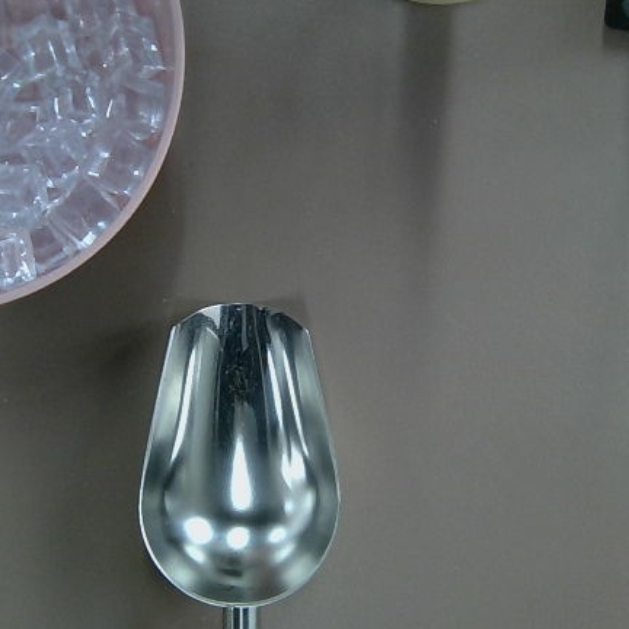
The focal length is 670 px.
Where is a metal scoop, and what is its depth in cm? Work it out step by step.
Location: (239, 456)
Edge pixels: (140, 482), (338, 510)
Size in the image = sqrt((338 - 140)^2 + (510 - 482)^2) = 200 px
Actual size: about 9.8 cm
Distance from the camera = focal length * actual size / size in the image = 670 * 9.8 / 200 = 32.8 cm
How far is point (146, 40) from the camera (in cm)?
29.2
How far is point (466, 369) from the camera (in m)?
0.370
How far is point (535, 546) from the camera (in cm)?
38.0
